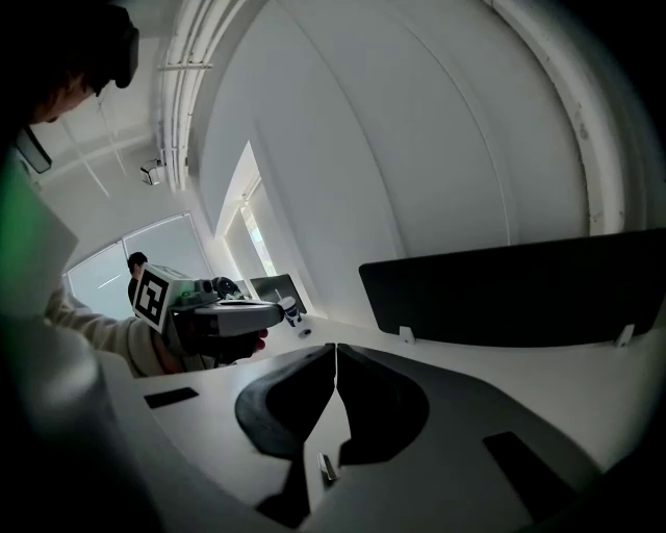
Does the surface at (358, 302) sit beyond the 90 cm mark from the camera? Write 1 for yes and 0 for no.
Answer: 0
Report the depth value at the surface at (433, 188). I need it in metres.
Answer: 0.332 m
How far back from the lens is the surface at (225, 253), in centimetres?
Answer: 243.7 cm
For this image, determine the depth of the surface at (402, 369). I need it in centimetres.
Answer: 6.9 cm
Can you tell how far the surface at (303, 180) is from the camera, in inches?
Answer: 22.8 in
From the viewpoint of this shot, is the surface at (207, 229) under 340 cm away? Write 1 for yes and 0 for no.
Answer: 1
